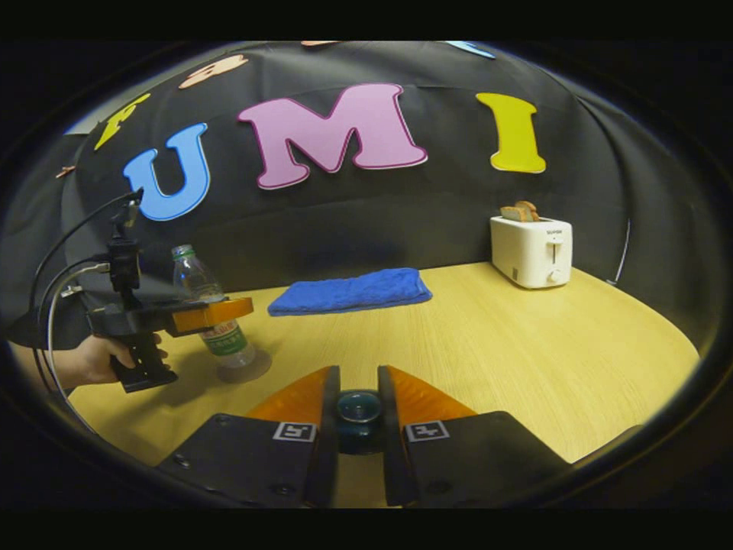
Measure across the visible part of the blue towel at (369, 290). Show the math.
True size ≈ 33.9 cm
Edge pixels: (272, 303), (423, 283)
Size in the image = √((423 − 272)² + (303 − 283)²) = 152 px
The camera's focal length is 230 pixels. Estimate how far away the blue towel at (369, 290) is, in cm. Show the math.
Distance from the camera = focal length × true size ÷ size in the image = 230 × 33.9 ÷ 152 = 51.3 cm
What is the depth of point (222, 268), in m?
0.58
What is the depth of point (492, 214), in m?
0.46
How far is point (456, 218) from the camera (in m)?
0.48
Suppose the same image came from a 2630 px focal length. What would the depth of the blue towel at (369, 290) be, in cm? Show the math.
Distance from the camera = focal length × true size ÷ size in the image = 2630 × 33.9 ÷ 152 = 586.6 cm
